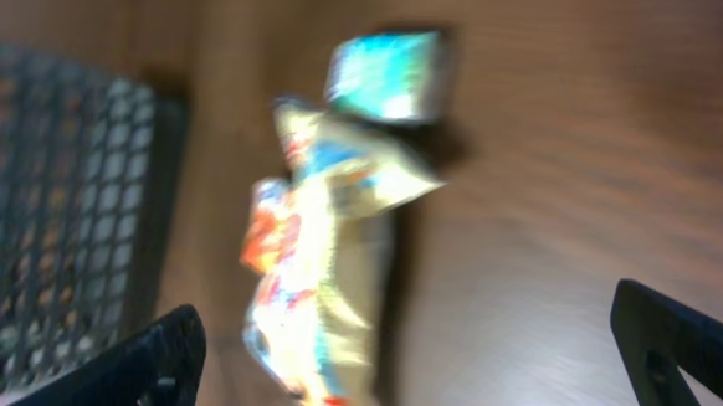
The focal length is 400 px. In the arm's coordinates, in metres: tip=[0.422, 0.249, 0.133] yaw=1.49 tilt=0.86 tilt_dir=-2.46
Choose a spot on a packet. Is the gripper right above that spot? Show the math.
Packet: pixel (388, 76)
Going straight down, the gripper lands at: (568, 284)
Gap right in the picture ≈ -0.086 m
Gap up in the picture ≈ 0.118 m
Picture right, in the arm's axes = (cos(yaw), sin(yaw)) = (cos(1.49), sin(1.49)) = (0.081, 0.997)
Picture up, in the arm's axes = (-sin(yaw), cos(yaw)) = (-0.997, 0.081)
Move = gap right × picture right + gap up × picture up = -0.086 × (0.081, 0.997) + 0.118 × (-0.997, 0.081) = (-0.125, -0.076) m
New position = tip + move = (0.422, 0.249) + (-0.125, -0.076) = (0.297, 0.173) m
Length of the move = √((-0.125)² + (-0.076)²) = 0.146 m
Lined up (within 0.02 m)? 0.146 ≥ 0.02, so no
